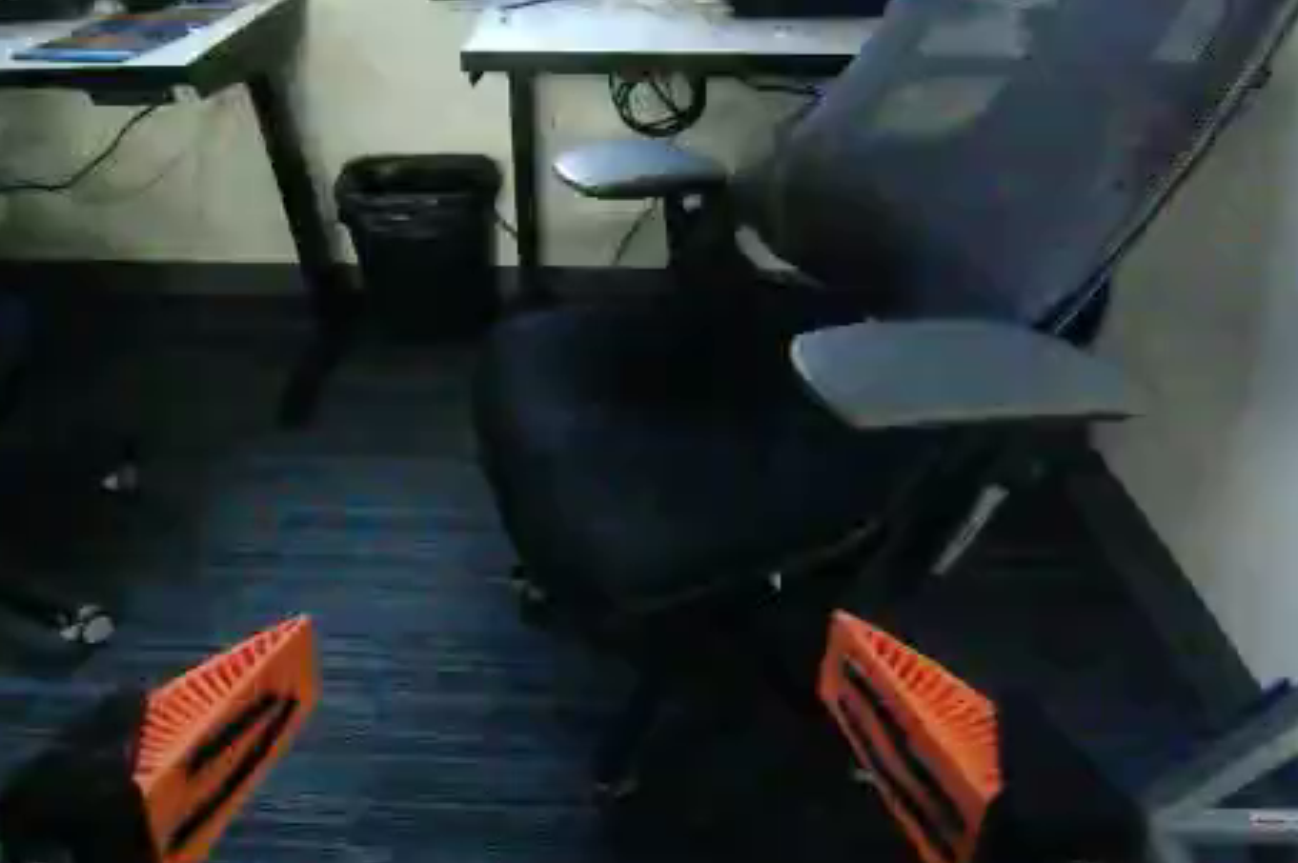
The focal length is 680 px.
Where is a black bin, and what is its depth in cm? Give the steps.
Pixel: (418, 212)
Opposite edges: (418, 155), (418, 338)
Apparent size = 338 - 155 = 183 px
Real size ~ 43.2 cm
Distance = focal length * real size / apparent size = 680 * 43.2 / 183 = 160.5 cm
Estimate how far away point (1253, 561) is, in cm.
102.6
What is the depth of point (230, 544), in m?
1.32
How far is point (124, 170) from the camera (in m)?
1.73
